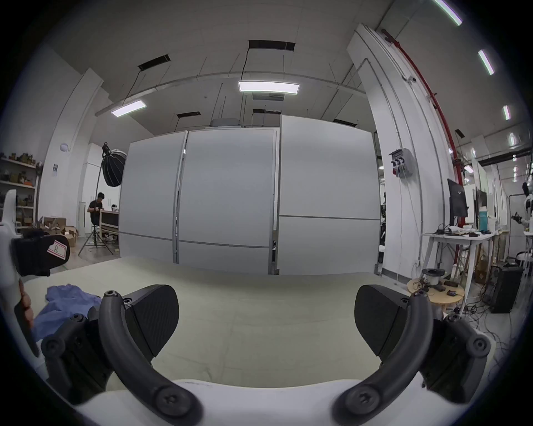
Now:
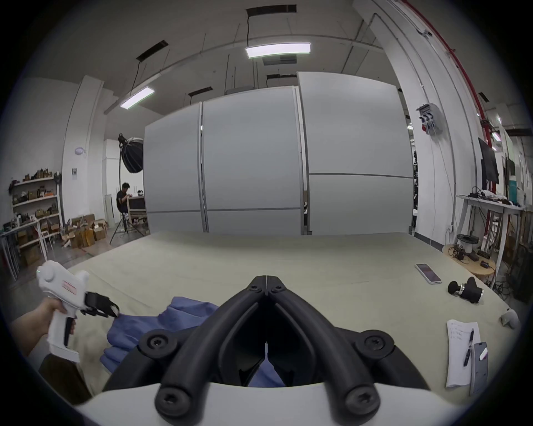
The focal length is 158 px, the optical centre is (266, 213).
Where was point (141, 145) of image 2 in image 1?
[123, 159]
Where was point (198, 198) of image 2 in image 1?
[171, 226]
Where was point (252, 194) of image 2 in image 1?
[224, 230]
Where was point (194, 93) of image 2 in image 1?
[182, 115]
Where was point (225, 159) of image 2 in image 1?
[202, 192]
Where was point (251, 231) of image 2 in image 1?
[220, 265]
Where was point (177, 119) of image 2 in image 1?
[162, 143]
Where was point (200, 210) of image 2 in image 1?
[172, 239]
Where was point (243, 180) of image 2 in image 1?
[217, 215]
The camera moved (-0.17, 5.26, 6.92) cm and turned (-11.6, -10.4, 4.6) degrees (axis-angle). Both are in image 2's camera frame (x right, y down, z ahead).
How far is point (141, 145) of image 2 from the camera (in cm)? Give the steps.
In image 1: (123, 159)
Lens distortion: too large to triangulate
Estimated depth ≈ 244.5 cm
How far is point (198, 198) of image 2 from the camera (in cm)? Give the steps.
In image 1: (171, 226)
Lens distortion: too large to triangulate
Estimated depth ≈ 155.5 cm
